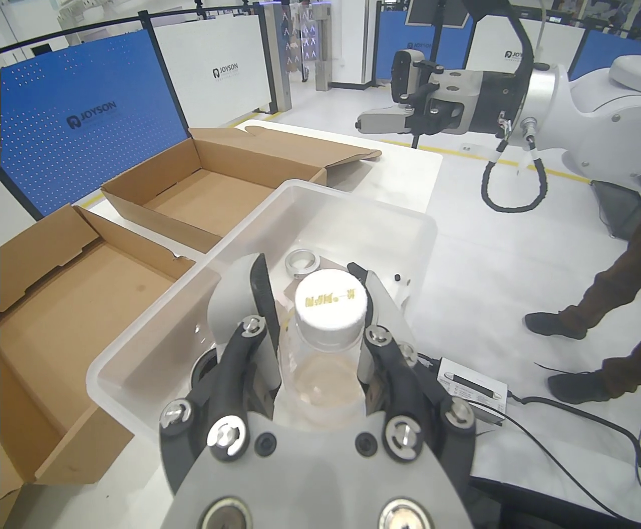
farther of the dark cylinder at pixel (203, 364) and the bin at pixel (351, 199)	the bin
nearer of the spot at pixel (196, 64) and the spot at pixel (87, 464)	the spot at pixel (87, 464)
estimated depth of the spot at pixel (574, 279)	119.9 cm
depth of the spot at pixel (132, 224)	42.0 cm
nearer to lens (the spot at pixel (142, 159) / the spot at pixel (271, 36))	the spot at pixel (142, 159)
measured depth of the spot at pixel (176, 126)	221.5 cm
